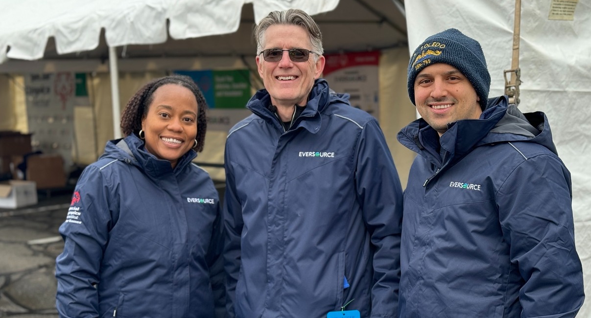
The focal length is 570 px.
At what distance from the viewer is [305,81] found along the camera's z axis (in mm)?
2158

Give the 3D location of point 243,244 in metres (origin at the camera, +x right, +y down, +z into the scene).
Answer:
(-0.20, 0.33, 2.22)

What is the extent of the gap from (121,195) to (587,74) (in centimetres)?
242

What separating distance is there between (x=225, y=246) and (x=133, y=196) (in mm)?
439

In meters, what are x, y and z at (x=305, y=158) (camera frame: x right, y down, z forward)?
(0.04, 0.00, 2.13)

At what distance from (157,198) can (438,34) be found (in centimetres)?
123

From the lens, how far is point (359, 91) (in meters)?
7.19

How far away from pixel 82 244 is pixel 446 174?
4.23 feet

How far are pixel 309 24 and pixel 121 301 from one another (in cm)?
126

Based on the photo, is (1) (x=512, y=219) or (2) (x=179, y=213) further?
(2) (x=179, y=213)

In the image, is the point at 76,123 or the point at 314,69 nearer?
the point at 314,69

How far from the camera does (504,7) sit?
292cm

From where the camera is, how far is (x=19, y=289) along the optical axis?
17.6ft

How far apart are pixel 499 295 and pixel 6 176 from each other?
11.9m

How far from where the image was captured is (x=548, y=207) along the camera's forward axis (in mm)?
1562

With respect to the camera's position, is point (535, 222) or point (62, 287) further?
point (62, 287)

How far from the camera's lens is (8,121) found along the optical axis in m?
14.9

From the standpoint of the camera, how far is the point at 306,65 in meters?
2.14

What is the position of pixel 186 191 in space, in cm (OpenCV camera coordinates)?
(-45, 14, 239)

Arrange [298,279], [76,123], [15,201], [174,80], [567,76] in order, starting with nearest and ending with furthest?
[298,279] < [174,80] < [567,76] < [15,201] < [76,123]

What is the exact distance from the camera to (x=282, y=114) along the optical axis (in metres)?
2.20

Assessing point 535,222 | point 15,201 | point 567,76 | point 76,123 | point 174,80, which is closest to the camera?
point 535,222

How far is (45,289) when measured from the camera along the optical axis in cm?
536
